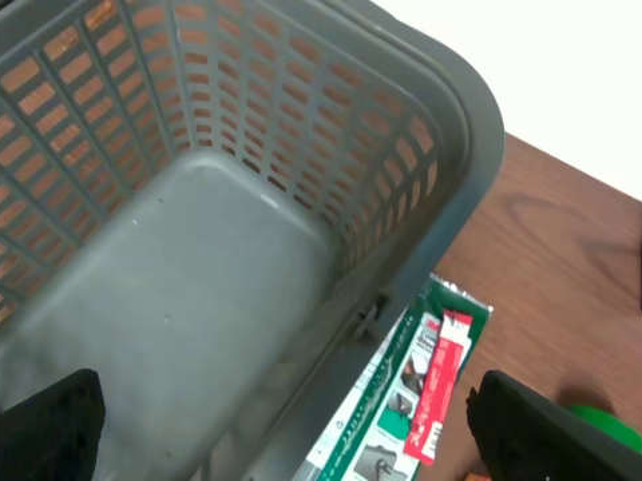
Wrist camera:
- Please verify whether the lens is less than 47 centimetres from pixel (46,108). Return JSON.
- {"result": true}
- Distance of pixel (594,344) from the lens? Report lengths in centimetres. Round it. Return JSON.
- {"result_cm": 52}
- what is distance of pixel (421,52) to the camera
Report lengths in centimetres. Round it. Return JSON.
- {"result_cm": 27}
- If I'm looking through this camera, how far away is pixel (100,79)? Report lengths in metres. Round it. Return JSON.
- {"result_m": 0.33}
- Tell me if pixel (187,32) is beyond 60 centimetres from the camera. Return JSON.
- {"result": false}
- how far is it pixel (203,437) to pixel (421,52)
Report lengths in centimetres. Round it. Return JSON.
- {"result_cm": 37}
